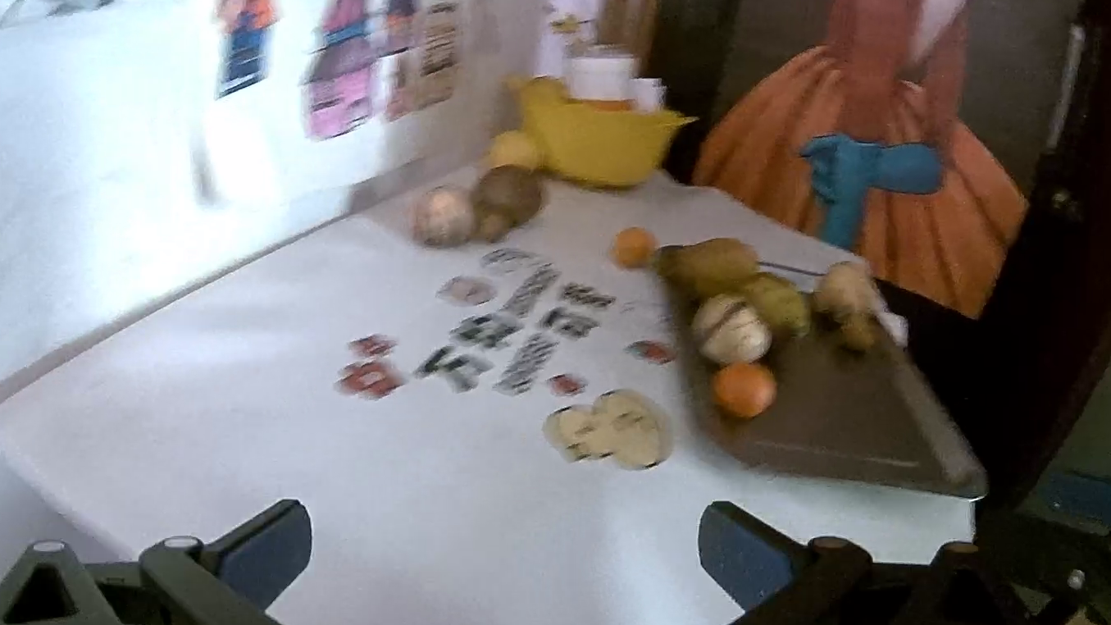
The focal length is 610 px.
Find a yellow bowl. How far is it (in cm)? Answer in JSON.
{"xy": [597, 147], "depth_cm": 63.6}
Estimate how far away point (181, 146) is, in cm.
29.7
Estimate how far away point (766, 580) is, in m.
0.105
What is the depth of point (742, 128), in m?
0.918
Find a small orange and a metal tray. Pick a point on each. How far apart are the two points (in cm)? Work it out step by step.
Small orange: at (743, 387), depth ≈ 33.2 cm
Metal tray: at (852, 417), depth ≈ 35.8 cm
Difference across the image ≈ 9.8 cm
Depth difference = 35.8 − 33.2 = 2.6 cm
Distance = √(difference across the image² + depth difference²) = √(9.8² + 2.6²) = 10.1 cm
